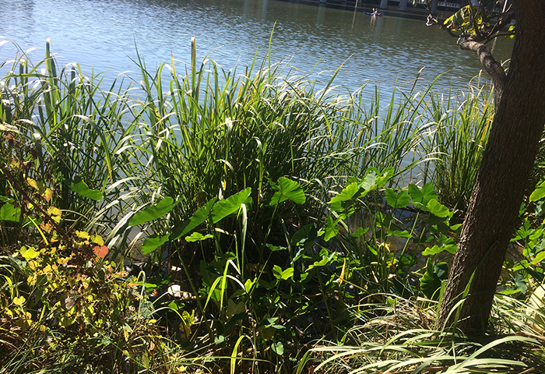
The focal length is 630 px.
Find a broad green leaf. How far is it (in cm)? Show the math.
Pixel: (152, 212)
Endpoints: (128, 224), (174, 201)
Apparent span = √((174 − 128)² + (224 − 201)²) = 51 px
Physical span ≈ 32.8 cm
Depth = focal length × physical span ÷ apparent span = 630 × 32.8 ÷ 51 = 405.2 cm
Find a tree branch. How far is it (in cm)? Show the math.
Pixel: (488, 66)
Endpoints: (472, 40), (503, 91)
Apparent span = √((503 − 472)² + (91 − 40)²) = 60 px
Physical span ≈ 37.4 cm
Depth = focal length × physical span ÷ apparent span = 630 × 37.4 ÷ 60 = 392.7 cm
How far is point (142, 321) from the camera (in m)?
3.95
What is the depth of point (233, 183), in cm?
515.4
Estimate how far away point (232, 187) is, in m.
5.15
